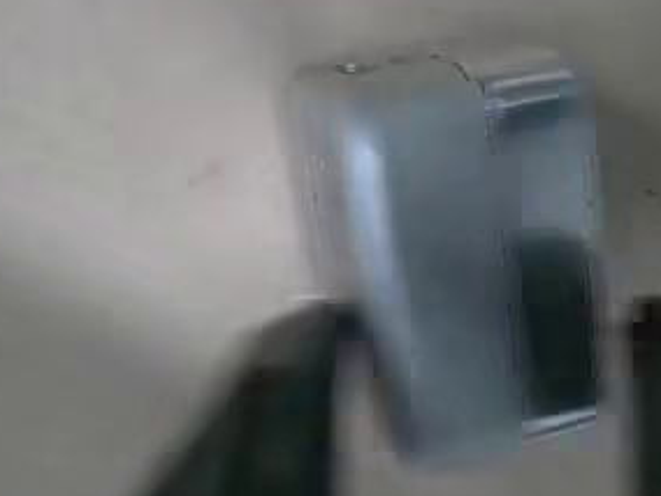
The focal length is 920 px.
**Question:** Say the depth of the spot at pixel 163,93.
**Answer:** 11.0 centimetres.

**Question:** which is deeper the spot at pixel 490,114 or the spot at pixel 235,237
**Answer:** The spot at pixel 235,237.

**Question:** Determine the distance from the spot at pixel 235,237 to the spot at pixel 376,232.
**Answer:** 3.6 centimetres.

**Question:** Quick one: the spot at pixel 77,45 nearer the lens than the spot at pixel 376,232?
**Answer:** No.

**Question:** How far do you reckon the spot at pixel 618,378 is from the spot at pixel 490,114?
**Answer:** 5.6 centimetres.

